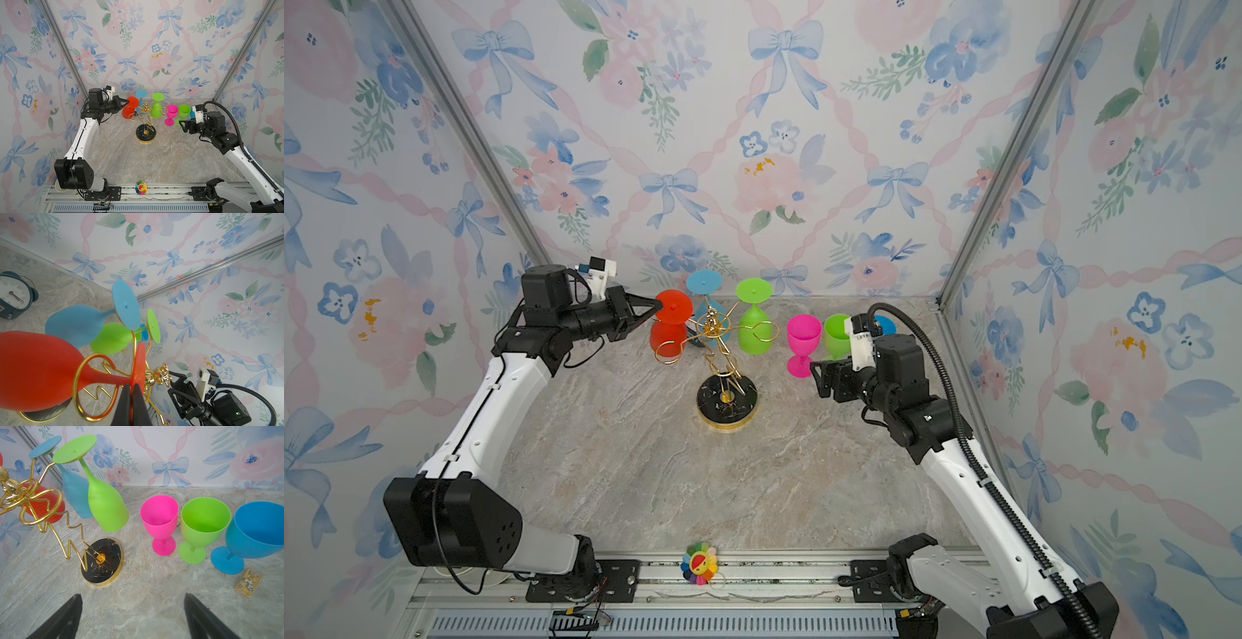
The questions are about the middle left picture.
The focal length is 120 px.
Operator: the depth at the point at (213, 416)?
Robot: Approximately 377 millimeters
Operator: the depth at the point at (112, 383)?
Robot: Approximately 100 millimeters
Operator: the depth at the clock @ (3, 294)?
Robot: Approximately 226 millimeters
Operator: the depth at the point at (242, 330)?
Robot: Approximately 700 millimeters
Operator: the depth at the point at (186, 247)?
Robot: Approximately 571 millimeters
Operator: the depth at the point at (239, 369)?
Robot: Approximately 684 millimeters
